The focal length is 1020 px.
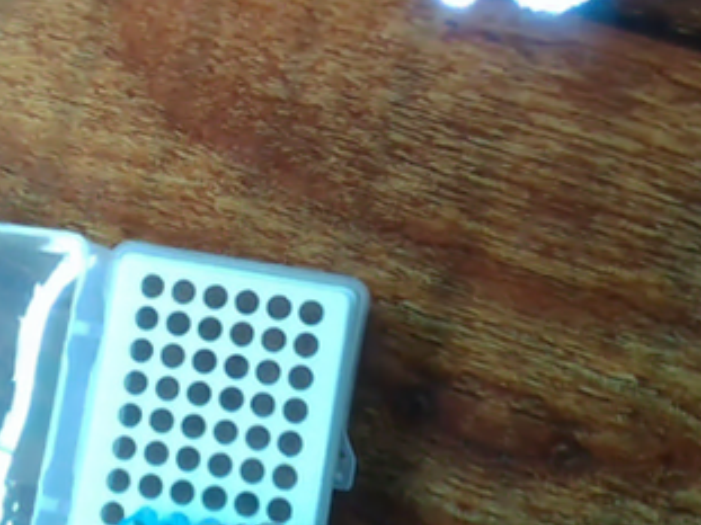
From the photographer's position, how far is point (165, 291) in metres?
0.326

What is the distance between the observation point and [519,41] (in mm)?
391

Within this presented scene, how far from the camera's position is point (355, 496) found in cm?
37.7

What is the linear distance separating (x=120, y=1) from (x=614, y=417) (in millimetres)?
243

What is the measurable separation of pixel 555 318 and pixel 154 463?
0.158 m

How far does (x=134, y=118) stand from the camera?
0.385 metres

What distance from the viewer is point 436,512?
37.7cm

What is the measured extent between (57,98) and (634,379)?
0.241 meters

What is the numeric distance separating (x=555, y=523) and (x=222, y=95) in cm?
20.1

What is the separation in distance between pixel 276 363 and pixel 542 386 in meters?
0.111

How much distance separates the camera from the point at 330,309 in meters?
0.326

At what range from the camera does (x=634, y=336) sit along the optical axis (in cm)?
38.4

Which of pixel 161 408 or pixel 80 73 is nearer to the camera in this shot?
pixel 161 408

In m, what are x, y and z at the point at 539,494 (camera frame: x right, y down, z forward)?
(0.068, 0.084, 0.379)

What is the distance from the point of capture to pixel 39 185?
382mm

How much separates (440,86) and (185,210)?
10.7cm

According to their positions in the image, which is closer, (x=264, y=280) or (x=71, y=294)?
(x=264, y=280)

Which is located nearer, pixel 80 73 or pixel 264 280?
pixel 264 280

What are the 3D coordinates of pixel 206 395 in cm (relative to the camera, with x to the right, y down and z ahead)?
(-4.6, 4.3, 32.2)

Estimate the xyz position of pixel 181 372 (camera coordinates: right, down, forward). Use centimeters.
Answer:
(-5.4, 3.5, 32.2)

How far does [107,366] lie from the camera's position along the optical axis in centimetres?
32.2
